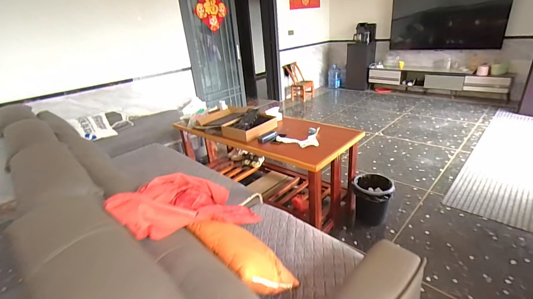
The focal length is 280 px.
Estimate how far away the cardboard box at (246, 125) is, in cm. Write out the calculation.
Edge pixels: (225, 137), (270, 115)
Real span ≈ 35.3 cm
Apparent span = sqrt((270 - 225)^2 + (137 - 115)^2) = 50 px
Depth = focal length * real span / apparent span = 280 * 35.3 / 50 = 197.7 cm
